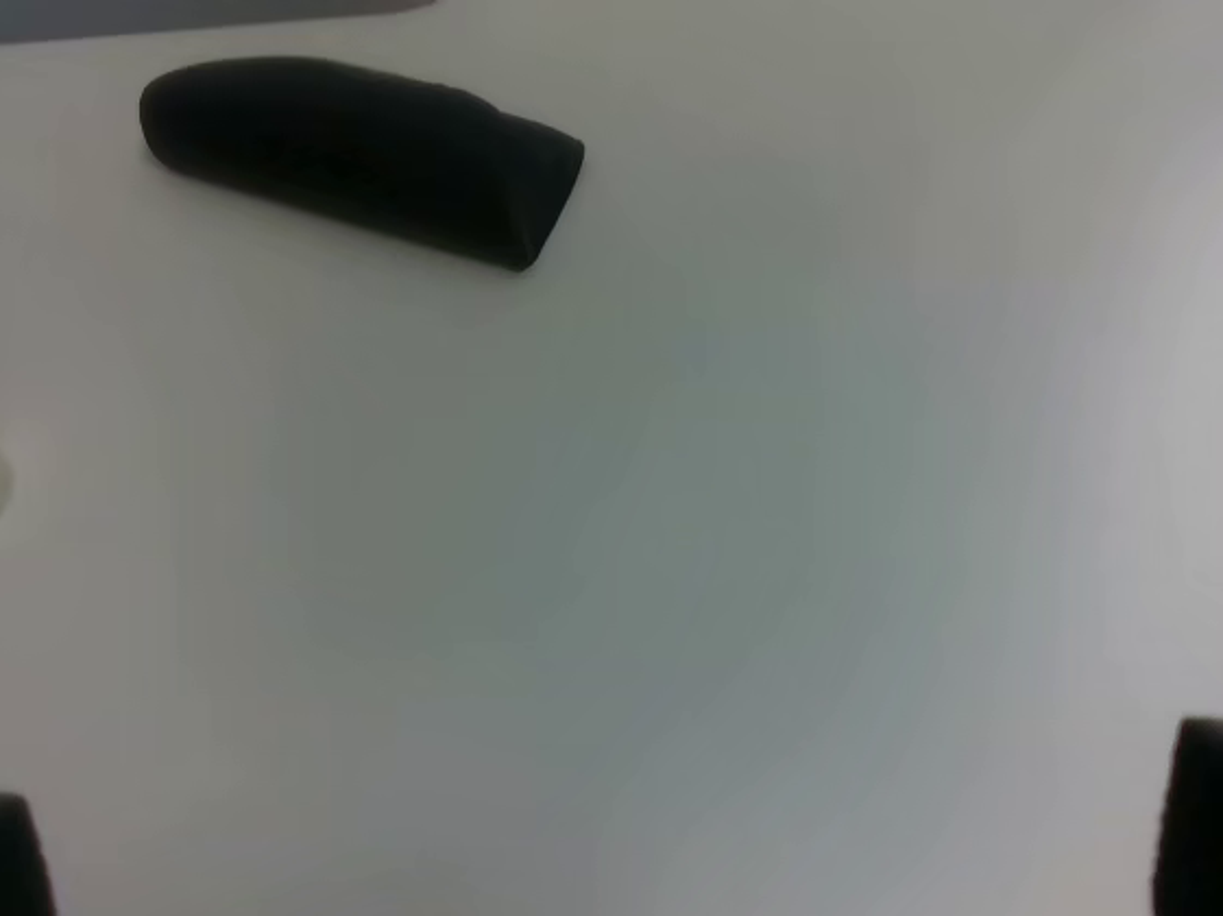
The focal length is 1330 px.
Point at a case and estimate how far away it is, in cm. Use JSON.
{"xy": [362, 155], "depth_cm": 52.2}
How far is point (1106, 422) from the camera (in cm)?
47.1
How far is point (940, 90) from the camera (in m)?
0.57
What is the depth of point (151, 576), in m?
0.46
